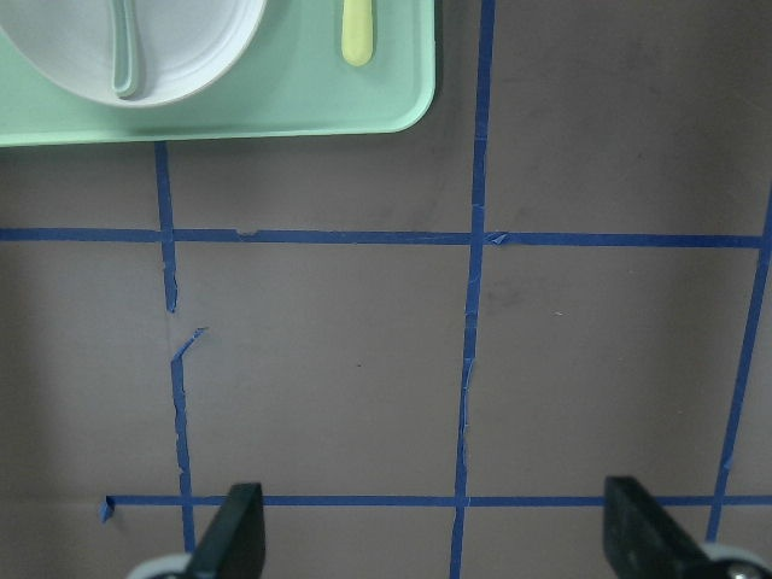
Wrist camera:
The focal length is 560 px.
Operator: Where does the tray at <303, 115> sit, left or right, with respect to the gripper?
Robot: left
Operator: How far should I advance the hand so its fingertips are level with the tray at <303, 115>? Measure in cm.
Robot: 26.9
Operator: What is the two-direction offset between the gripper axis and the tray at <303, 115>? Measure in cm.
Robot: 7.7 left; 16.0 up
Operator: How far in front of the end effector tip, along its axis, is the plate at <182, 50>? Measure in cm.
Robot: 25.6
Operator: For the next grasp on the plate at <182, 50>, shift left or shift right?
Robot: left
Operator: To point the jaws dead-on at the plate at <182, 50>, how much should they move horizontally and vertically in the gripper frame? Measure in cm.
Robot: 16.0 left; 20.3 up
